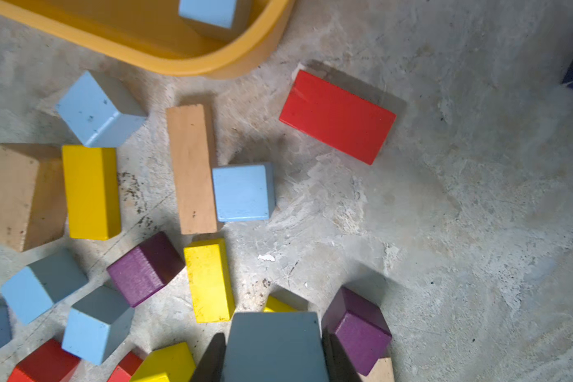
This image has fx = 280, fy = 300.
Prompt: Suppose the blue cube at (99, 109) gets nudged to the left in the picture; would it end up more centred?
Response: No.

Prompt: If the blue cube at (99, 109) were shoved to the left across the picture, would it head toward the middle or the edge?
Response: The edge.

